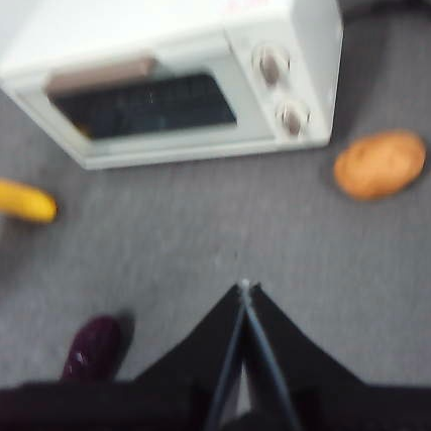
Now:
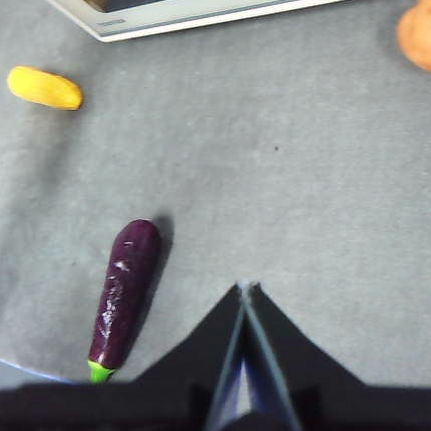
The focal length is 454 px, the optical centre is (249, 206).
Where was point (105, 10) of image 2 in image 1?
[95, 139]
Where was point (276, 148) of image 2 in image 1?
[235, 255]
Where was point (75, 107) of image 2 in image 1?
[49, 218]
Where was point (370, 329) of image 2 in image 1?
hidden
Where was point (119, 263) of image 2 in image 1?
[79, 356]
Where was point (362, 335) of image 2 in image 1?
hidden
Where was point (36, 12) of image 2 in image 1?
[22, 141]
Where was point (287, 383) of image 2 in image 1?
on the gripper
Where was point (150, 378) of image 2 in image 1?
on the gripper
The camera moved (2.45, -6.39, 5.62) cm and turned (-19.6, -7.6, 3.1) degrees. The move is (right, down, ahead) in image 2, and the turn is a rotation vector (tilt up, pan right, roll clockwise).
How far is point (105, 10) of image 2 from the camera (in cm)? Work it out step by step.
Match in image 1: (95, 139)
Lens distortion: small
Without the rotation = (95, 139) rotated by (19.6, 7.6, -3.1) degrees = (139, -21)
Parallax in x = 139 - 105 = 34 px
Pixels from centre = 139 - 249 = -110 px
Depth = (focal length × move right - pixels from centre × move ahead) / parallax = (454 × 2.45 - (-110) × 5.62) / 34 = (1112.3 - (-618.2)) / 34 = 1730.5 / 34 = 50.9 cm
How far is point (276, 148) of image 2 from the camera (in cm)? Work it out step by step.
Match in image 1: (235, 255)
Lens distortion: small
Without the rotation = (235, 255) rotated by (19.6, 7.6, -3.1) degrees = (295, 96)
Parallax in y = 96 - 148 = -52 px
Pixels from centre = 96 - 206 = -110 px
Depth = (focal length × move down - pixels from centre × move ahead) / parallax = (454 × (-6.39) - (-110) × 5.62) / (-52) = (-2901.06 - (-618.2)) / (-52) = -2282.86 / (-52) = 43.9 cm
